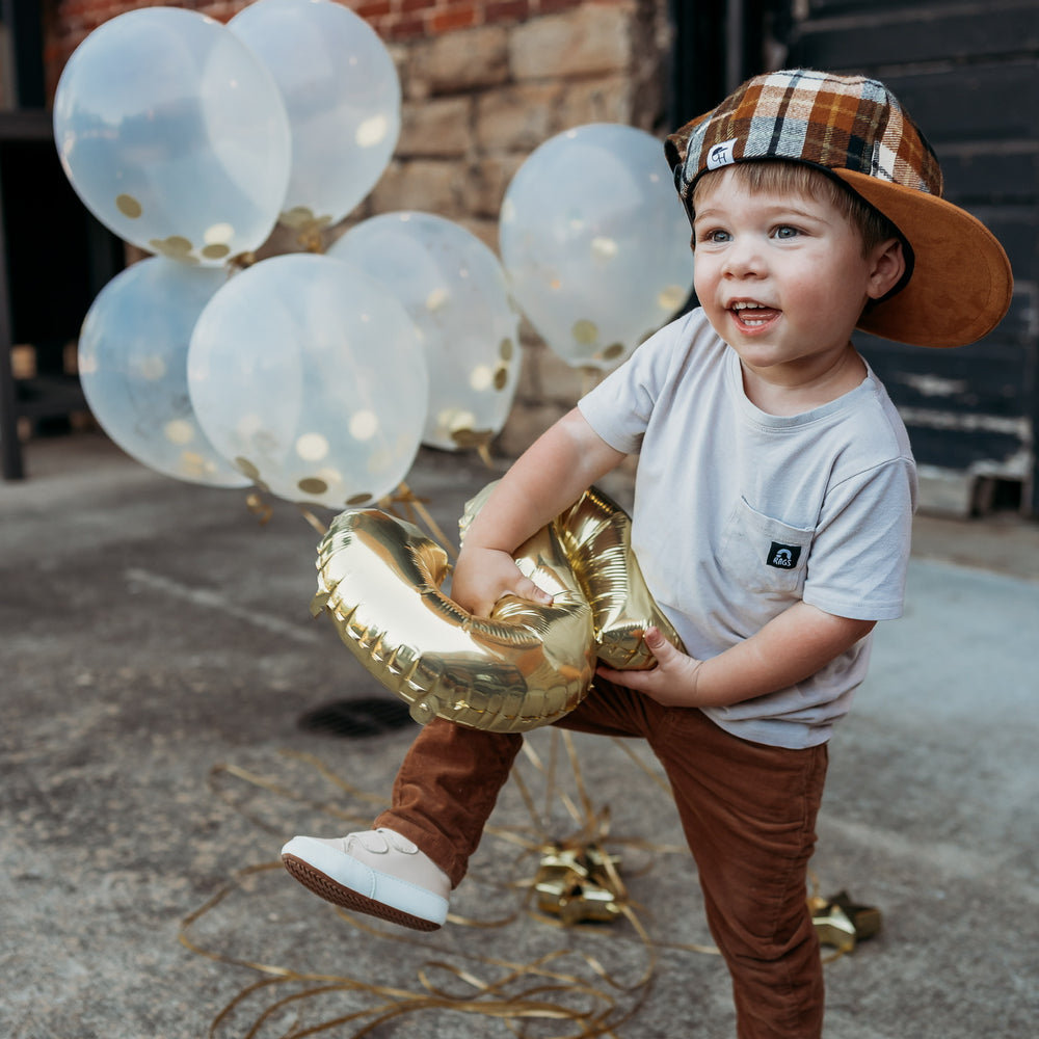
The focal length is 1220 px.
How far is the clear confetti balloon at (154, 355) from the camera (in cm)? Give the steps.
Edge pixels: (154, 256), (180, 479)
Actual span ~ 33.3 cm
Apparent span = sqrt((180 - 154)**2 + (479 - 256)**2) = 225 px
Distance = focal length * actual span / apparent span = 1220 * 33.3 / 225 = 180.6 cm
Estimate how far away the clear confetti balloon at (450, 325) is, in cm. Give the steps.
Edge pixels: (373, 217), (486, 446)
Actual span ~ 39.6 cm
Apparent span = sqrt((486 - 373)**2 + (446 - 217)**2) = 255 px
Distance = focal length * actual span / apparent span = 1220 * 39.6 / 255 = 189.5 cm
